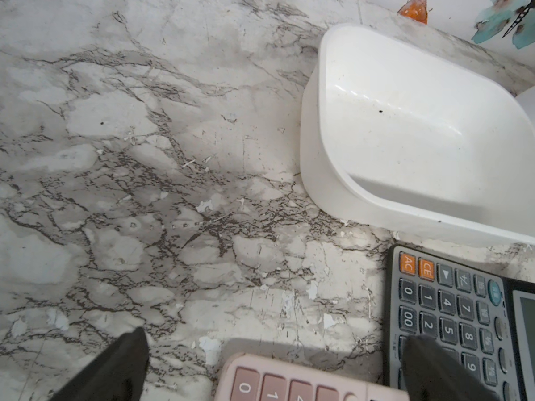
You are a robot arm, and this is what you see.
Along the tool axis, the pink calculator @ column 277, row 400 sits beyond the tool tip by 44 millimetres.
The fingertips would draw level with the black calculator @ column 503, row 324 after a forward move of 111 millimetres.
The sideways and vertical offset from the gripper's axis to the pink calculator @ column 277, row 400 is 2 millimetres to the right and 109 millimetres down.
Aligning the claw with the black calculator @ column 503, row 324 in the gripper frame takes 194 millimetres to the right and 129 millimetres down.
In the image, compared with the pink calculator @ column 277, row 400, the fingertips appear higher.
